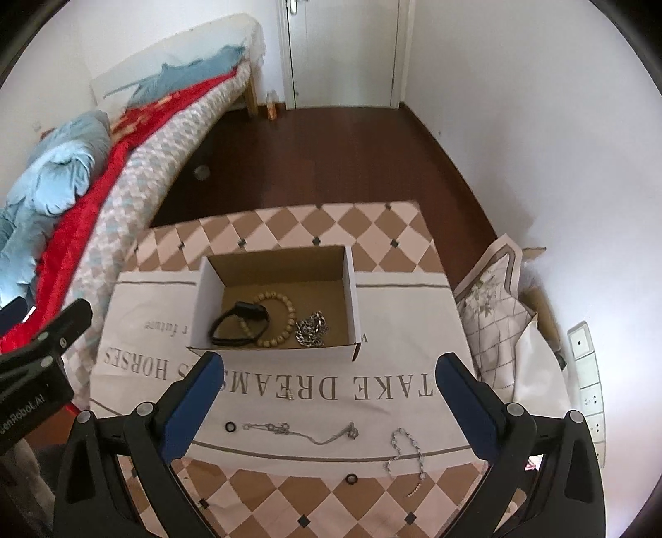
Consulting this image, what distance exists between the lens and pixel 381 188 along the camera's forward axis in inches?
45.50

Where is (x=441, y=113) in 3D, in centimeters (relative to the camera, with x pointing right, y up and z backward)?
(65.8, 98.5, -115.2)

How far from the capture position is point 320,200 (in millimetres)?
1111

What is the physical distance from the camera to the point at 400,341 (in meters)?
0.30

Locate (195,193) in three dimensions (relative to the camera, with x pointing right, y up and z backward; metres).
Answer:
(-0.717, 0.474, -1.183)

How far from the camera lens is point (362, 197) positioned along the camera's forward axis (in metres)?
1.12

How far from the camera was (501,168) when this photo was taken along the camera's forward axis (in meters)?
0.77

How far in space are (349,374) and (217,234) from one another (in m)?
0.31

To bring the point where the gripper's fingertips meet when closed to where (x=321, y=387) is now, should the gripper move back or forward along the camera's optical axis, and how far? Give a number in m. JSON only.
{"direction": "forward", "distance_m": 0.148}

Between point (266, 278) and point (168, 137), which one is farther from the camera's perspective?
point (168, 137)

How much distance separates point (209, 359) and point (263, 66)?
2142 millimetres

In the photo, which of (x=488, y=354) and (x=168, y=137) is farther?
(x=168, y=137)

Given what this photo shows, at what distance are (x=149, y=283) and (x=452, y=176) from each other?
1398 mm

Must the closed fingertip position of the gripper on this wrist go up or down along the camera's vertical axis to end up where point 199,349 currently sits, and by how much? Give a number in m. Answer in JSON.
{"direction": "down", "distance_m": 0.034}

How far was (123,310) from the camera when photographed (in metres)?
0.33

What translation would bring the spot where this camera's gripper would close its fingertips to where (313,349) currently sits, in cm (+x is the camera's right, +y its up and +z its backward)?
(-1.5, -2.7, -10.4)

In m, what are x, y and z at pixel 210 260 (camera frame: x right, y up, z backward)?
(-0.150, 0.026, -0.298)

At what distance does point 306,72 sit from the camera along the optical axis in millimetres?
1462

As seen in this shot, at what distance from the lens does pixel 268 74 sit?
1444mm

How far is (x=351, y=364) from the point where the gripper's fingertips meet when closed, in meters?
0.18

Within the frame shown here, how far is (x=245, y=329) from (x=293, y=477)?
19.2 cm

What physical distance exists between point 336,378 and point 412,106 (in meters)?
2.01

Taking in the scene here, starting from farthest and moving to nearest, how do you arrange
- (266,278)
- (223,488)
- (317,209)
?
1. (317,209)
2. (266,278)
3. (223,488)

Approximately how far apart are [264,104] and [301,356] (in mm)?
2143

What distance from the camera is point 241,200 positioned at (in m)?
1.13

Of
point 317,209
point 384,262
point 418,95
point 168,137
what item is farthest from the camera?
point 418,95

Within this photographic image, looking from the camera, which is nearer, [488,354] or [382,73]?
[488,354]
